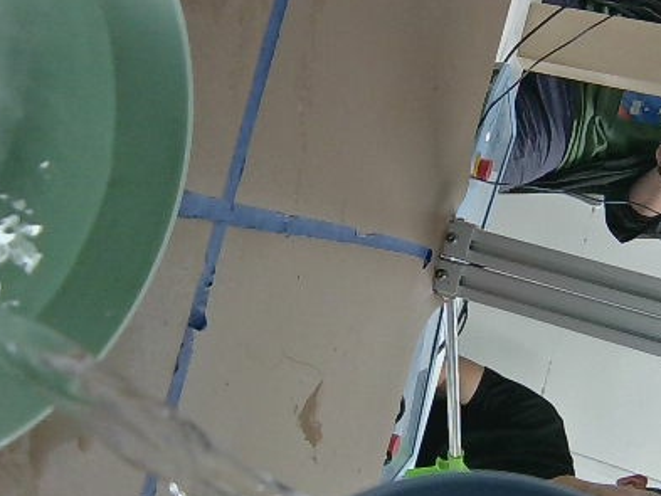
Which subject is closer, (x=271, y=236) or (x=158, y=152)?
(x=158, y=152)

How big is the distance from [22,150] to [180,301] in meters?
0.120

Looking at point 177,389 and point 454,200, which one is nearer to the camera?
point 177,389

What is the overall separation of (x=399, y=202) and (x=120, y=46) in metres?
0.357

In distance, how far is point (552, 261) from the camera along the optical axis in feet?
2.070

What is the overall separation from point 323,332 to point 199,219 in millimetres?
177

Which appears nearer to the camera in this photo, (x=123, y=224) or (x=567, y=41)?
(x=123, y=224)

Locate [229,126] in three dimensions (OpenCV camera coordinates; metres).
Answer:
(-0.038, -0.046, 0.304)

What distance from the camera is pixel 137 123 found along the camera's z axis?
0.198 m

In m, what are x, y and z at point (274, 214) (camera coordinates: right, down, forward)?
(-0.025, -0.015, 0.361)

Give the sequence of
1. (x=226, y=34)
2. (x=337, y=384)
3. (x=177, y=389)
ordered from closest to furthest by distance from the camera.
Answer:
1. (x=226, y=34)
2. (x=177, y=389)
3. (x=337, y=384)

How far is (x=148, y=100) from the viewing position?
195 mm

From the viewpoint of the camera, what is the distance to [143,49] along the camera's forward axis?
0.189m

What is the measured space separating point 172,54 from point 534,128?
1.400m

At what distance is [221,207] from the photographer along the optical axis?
0.315 m

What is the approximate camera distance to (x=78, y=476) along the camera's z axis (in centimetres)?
27.4

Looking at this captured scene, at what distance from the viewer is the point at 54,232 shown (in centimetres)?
19.8

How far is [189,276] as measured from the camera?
12.07 inches

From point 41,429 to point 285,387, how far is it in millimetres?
192

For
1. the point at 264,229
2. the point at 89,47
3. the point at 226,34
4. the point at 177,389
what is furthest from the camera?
the point at 264,229

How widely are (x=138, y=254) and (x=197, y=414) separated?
157 millimetres

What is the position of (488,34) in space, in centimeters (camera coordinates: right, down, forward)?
(13.0, -17.7, 63.6)

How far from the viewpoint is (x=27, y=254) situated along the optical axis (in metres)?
0.195
